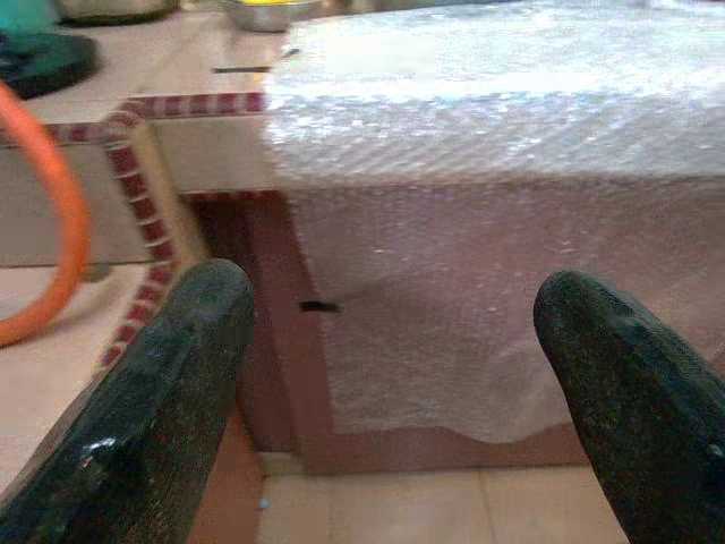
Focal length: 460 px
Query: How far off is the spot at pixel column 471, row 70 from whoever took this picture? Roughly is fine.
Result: Maybe 0.31m.
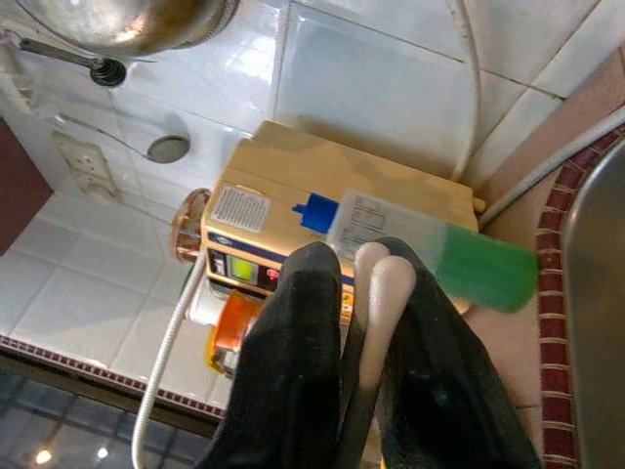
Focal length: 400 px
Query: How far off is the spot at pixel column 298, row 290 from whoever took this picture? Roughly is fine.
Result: Maybe 0.07m.
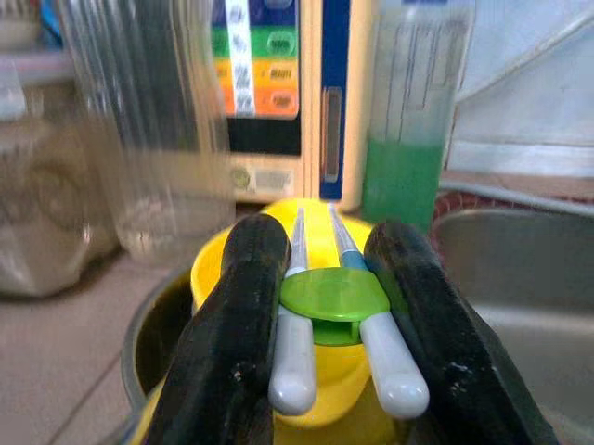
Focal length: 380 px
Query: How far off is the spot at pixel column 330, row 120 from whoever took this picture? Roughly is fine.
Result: Maybe 0.27m.
